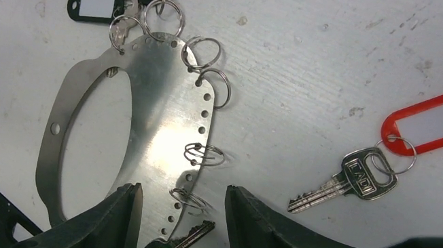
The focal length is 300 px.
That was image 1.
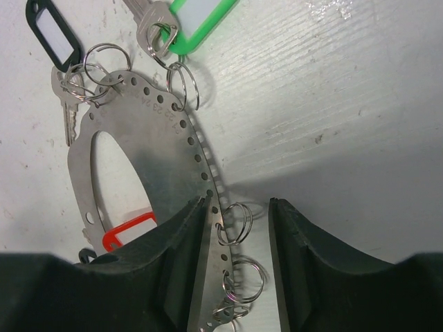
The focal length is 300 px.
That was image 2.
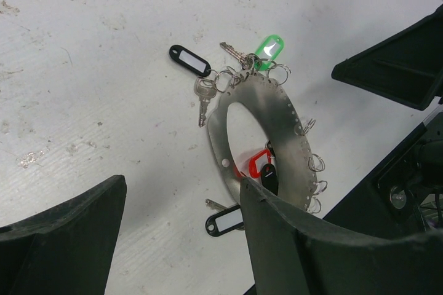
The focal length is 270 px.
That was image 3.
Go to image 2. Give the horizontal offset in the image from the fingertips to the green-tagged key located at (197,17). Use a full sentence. The TCP must translate sideways to align with the green-tagged key located at (197,17), by 19 mm left.
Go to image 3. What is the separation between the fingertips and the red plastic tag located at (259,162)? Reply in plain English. Distance from the fingertips to the red plastic tag located at (259,162): 164 mm.
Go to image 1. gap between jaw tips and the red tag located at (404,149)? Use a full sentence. From the fingertips, the distance to the red tag located at (404,149) comes to 106 mm.
